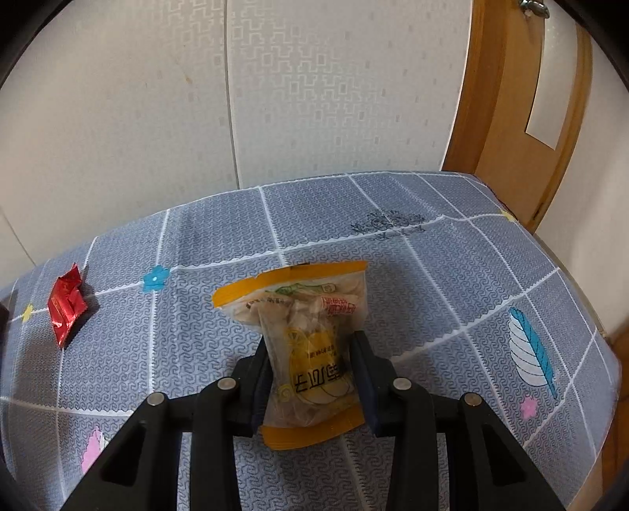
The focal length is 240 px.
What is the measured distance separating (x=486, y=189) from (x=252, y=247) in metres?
0.38

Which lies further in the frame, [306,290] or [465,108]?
[465,108]

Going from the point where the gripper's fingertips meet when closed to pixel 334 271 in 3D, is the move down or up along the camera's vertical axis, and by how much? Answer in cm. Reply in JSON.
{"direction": "up", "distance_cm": 3.8}

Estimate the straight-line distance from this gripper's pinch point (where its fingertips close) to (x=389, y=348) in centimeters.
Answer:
4.6

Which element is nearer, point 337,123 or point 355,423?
point 355,423

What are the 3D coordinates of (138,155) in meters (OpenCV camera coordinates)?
(-0.199, -0.136, 0.197)

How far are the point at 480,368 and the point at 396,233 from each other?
0.433ft

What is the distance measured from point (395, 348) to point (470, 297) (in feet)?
0.27

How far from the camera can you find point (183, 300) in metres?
0.15

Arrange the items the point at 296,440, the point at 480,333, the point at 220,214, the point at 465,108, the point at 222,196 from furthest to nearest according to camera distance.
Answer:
1. the point at 465,108
2. the point at 222,196
3. the point at 220,214
4. the point at 480,333
5. the point at 296,440

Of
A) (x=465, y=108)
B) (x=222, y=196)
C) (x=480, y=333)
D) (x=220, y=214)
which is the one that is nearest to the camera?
(x=480, y=333)

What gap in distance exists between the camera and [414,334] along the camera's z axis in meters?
0.14

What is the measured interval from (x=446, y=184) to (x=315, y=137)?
0.19 m

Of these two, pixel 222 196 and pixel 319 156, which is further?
pixel 319 156

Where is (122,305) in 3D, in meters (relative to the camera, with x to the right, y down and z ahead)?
(-0.148, 0.024, 0.144)

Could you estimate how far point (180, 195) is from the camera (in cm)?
25.9

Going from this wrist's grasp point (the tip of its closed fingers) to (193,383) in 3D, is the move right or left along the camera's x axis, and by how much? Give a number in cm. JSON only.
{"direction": "left", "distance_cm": 6.9}

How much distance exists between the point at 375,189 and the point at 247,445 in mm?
261

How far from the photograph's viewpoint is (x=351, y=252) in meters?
0.19

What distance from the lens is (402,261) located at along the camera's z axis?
0.18m

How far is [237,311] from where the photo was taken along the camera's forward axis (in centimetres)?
9.6

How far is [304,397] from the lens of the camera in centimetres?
9.0

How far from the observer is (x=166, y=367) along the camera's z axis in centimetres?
11.9

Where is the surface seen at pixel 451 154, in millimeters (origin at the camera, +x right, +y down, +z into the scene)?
(260, -225, 358)

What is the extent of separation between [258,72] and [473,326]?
31.1cm

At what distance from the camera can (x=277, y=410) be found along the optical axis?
8.9 centimetres

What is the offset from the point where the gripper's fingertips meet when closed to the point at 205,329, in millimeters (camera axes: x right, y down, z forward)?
(-69, -2, 10)
